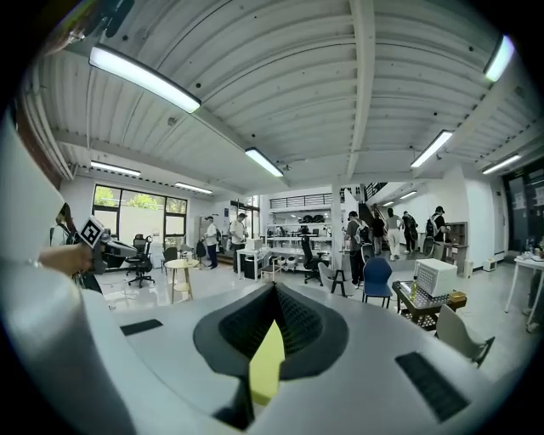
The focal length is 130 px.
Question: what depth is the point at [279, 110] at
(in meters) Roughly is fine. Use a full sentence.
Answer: The distance between the lens and the point at [279, 110] is 1.78 meters.

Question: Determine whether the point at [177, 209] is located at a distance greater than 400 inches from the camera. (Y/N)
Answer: N.

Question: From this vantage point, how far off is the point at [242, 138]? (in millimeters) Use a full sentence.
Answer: From where the picture was taken, the point at [242, 138] is about 2480 millimeters away.

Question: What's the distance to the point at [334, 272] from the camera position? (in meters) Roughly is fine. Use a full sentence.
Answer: Measured from the camera, the point at [334, 272] is 2.27 meters away.

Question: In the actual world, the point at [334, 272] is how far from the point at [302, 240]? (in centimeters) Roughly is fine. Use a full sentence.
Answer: In the real scene, the point at [334, 272] and the point at [302, 240] are separated by 160 centimeters, point to point.

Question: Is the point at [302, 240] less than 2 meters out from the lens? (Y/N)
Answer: N.

